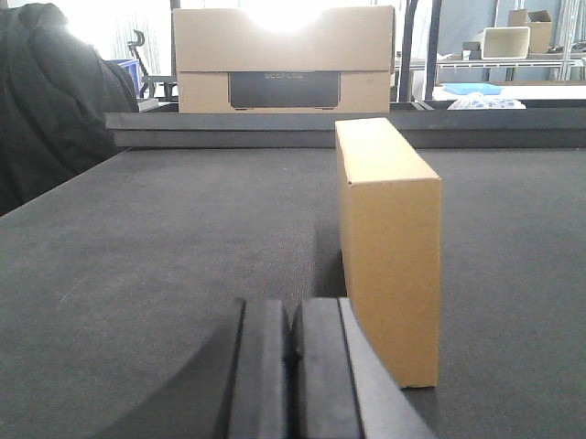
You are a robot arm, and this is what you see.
<question>Give a pixel on a larger box, and its distance along the optical axis in cm.</question>
<answer>(285,59), 98.5 centimeters</answer>
